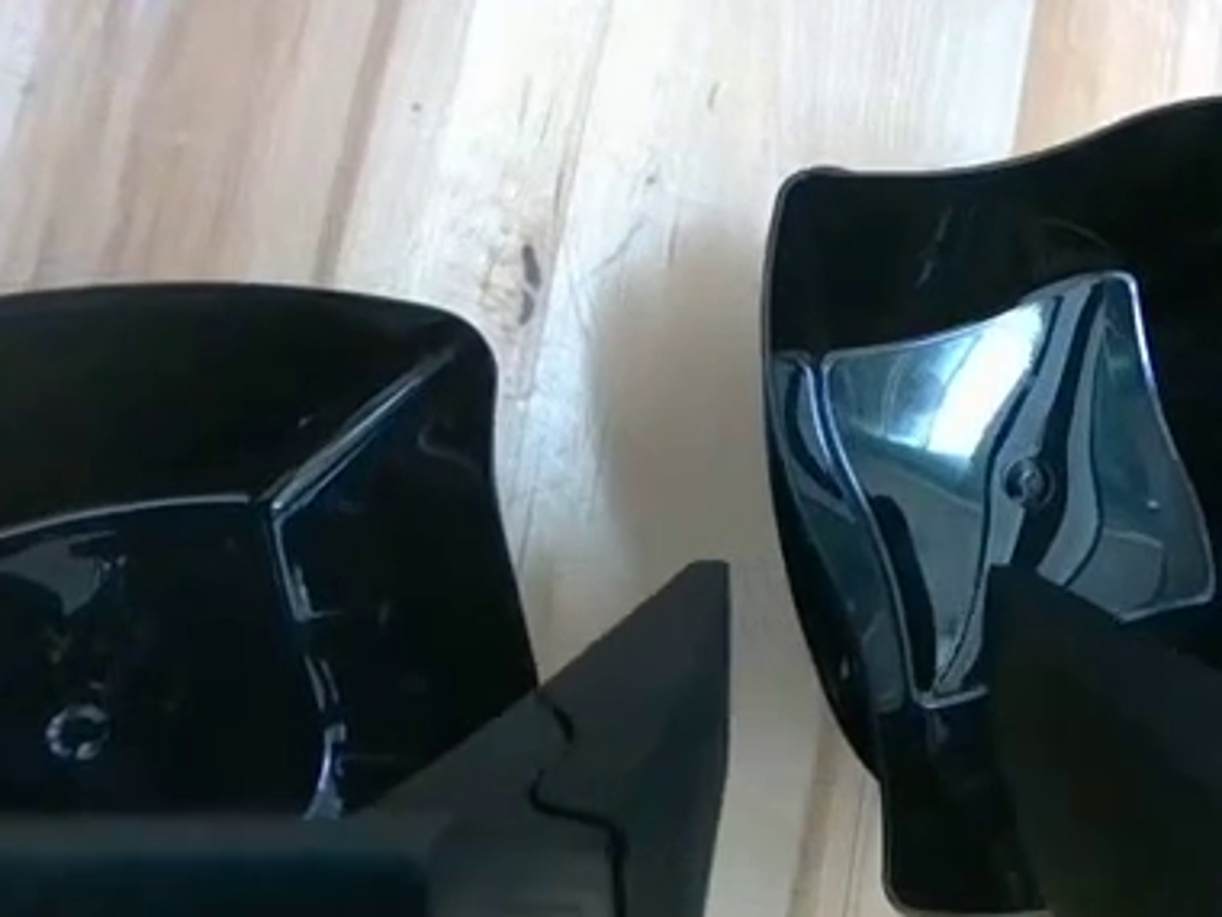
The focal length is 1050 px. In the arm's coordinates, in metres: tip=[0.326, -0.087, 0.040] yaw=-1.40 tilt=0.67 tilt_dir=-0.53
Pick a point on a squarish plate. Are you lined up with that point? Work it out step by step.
Squarish plate: pixel (1143, 455)
Spot straight below the gripper: (796, 600)
Gap right in the picture ≈ 0.043 m
Gap up in the picture ≈ 0.018 m
Picture right, in the arm's axes = (cos(yaw), sin(yaw)) = (cos(-1.40), sin(-1.40)) = (0.170, -0.985)
Picture up, in the arm's axes = (-sin(yaw), cos(yaw)) = (0.985, 0.170)
Move = gap right * picture right + gap up * picture up = 0.043 * (0.170, -0.985) + 0.018 * (0.985, 0.170) = (0.025, -0.039) m
Goal = tip + move = (0.326, -0.087) + (0.025, -0.039) = (0.351, -0.126) m
Distance to move = sqrt(0.025^2 + (-0.039)^2) = 0.046 m
Lined up (within 0.02 m)? 0.046 >= 0.02, so no
